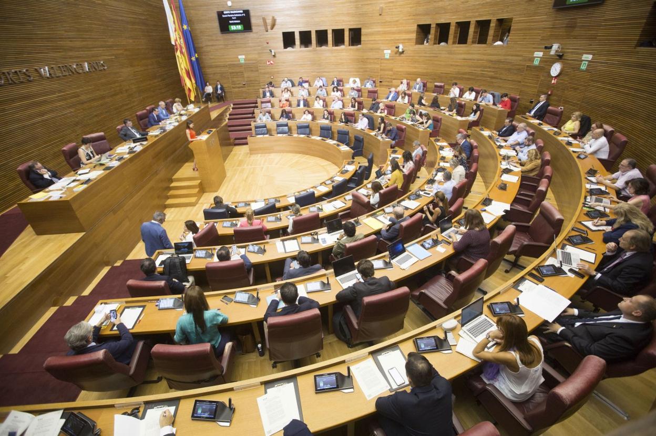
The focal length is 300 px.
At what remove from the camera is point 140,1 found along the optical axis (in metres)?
11.5

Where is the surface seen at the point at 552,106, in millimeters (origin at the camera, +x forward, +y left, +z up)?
(9188, -6784, 3364)

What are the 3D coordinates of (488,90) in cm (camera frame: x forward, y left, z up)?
(1161, -612, 489)

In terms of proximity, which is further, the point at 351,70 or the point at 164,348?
the point at 351,70

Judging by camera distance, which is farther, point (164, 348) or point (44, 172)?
point (44, 172)

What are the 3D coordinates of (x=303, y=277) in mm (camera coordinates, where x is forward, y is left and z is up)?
(3953, 318, -777)

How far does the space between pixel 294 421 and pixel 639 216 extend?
473cm

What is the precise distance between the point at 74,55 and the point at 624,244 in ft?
40.3

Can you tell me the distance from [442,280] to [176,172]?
8.75m

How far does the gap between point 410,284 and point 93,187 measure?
6153mm

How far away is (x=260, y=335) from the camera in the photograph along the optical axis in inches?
158

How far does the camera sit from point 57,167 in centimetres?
785

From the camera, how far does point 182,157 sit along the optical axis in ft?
33.2

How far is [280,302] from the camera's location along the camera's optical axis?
359cm

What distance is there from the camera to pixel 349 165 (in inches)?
354

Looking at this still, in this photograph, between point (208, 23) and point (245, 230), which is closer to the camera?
point (245, 230)

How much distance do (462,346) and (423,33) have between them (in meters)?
14.9

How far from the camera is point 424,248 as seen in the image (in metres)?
4.38

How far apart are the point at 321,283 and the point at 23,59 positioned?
28.2ft

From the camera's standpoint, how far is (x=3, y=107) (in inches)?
253

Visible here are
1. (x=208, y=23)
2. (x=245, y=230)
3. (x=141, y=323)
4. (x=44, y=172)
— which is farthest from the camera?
(x=208, y=23)

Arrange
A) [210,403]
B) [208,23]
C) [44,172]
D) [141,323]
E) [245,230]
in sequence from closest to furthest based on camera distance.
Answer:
[210,403], [141,323], [245,230], [44,172], [208,23]

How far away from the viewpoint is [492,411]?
2625mm
